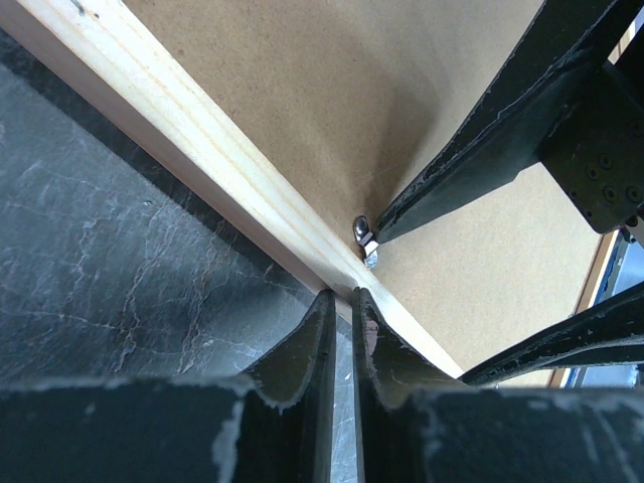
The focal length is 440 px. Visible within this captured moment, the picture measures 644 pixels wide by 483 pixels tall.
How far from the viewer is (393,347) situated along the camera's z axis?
9.1cm

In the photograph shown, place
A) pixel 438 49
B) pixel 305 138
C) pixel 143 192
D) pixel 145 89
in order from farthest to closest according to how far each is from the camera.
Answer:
pixel 438 49 → pixel 305 138 → pixel 143 192 → pixel 145 89

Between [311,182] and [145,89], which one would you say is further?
[311,182]

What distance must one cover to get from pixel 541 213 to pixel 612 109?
0.162 m

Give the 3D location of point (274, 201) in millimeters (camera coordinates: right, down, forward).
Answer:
(-12, -11, 117)

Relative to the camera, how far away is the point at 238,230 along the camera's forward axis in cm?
13.5

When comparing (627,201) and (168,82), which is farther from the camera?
(627,201)

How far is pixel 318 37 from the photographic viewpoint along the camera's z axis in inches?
5.12

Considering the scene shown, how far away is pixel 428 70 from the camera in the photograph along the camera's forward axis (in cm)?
16.9

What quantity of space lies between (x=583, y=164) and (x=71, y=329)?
17.0 centimetres

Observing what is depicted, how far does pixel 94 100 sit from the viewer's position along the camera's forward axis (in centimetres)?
9.7

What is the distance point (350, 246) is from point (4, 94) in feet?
0.339

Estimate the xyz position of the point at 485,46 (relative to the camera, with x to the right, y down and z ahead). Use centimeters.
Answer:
(7.6, -9.0, 19.6)

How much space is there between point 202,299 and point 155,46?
69 mm

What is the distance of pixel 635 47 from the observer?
0.420 ft

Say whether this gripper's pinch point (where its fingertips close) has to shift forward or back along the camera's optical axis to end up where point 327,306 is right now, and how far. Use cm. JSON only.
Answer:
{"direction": "back", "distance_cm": 2.7}

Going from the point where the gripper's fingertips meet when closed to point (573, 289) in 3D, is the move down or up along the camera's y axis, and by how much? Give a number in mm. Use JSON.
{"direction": "down", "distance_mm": 23}

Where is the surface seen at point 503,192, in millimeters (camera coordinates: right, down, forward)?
(102, -27, 238)

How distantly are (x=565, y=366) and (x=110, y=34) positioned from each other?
14.5cm

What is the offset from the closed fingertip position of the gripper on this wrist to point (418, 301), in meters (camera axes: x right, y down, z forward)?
(0.037, 0.008, 0.047)

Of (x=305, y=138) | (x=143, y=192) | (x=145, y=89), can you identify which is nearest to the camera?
(x=145, y=89)

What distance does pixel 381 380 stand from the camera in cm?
7.3

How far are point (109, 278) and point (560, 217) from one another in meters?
0.309

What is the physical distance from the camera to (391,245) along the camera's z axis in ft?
0.575

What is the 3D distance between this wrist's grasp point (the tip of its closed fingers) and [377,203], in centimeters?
3.8

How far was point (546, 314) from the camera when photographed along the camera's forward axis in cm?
32.7

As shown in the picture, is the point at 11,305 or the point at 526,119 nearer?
the point at 11,305
